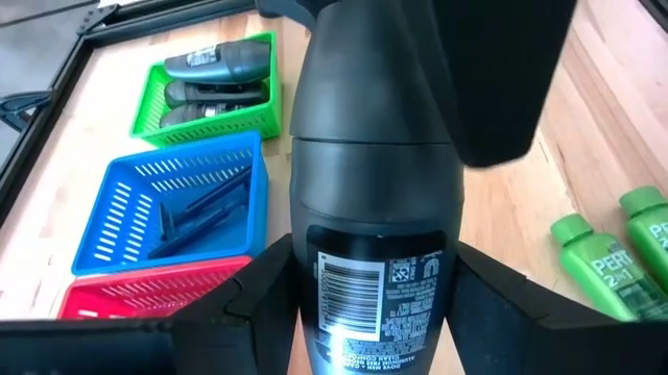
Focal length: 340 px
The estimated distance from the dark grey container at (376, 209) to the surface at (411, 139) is 1.7cm.
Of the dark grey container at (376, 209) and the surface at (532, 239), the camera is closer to the dark grey container at (376, 209).
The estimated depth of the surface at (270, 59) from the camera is 34.1cm.
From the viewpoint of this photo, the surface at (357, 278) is 7.6cm away.
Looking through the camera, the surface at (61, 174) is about 41.0cm away.
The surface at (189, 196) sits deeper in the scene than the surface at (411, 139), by 27.2cm.
